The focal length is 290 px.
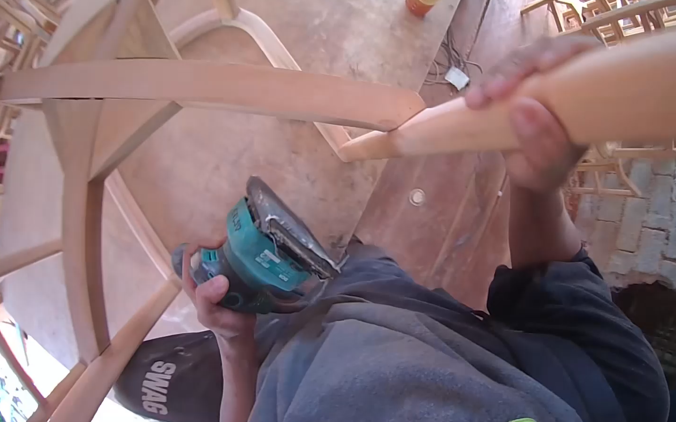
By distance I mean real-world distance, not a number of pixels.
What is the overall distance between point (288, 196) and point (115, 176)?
1.504 ft

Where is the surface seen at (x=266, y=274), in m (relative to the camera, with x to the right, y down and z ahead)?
(-0.073, 0.065, 0.285)

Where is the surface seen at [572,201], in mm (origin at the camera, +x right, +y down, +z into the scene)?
(1902, -18, 1796)

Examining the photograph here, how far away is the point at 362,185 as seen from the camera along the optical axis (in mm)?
708

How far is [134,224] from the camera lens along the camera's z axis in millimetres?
583

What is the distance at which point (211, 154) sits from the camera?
0.63 m

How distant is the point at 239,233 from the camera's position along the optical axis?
269 mm

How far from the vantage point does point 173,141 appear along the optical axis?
0.60m

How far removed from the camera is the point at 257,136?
655mm

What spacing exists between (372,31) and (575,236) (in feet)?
2.23

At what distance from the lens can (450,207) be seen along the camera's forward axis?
156.5 centimetres

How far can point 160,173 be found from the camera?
0.61m

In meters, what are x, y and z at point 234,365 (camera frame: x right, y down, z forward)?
(-0.130, 0.194, 0.308)

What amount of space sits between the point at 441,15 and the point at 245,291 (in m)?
0.85

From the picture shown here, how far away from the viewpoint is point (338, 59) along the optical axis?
2.163ft
